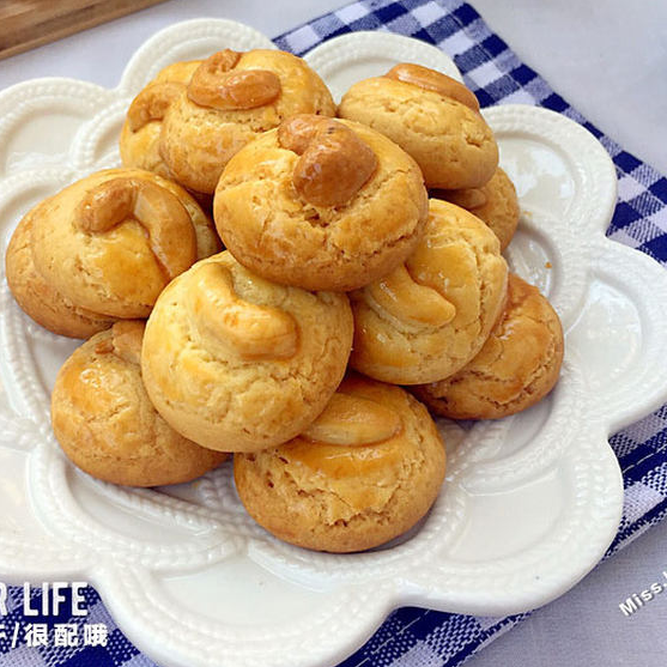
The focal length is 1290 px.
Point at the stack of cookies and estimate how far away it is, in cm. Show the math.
Location: (289, 293)
Edges: (11, 279), (557, 317)
Apparent span = √((557 − 11)² + (317 − 279)²) = 547 px
True span ≈ 11.9 cm
Depth = focal length × true span ÷ apparent span = 1290 × 11.9 ÷ 547 = 28.1 cm
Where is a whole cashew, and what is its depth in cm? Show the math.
Location: (147, 213)
Edges: (88, 190), (195, 247)
Apparent span = √((195 − 88)² + (247 − 190)²) = 121 px
True span ≈ 2.7 cm
Depth = focal length × true span ÷ apparent span = 1290 × 2.7 ÷ 121 = 28.8 cm
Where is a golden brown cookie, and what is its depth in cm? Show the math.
Location: (320, 205)
Edges: (214, 202), (425, 205)
Apparent span = √((425 − 214)² + (205 − 202)²) = 211 px
True span ≈ 4.3 cm
Depth = focal length × true span ÷ apparent span = 1290 × 4.3 ÷ 211 = 26.3 cm
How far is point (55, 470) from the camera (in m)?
0.284
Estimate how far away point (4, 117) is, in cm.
33.9
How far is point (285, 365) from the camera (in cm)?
26.5
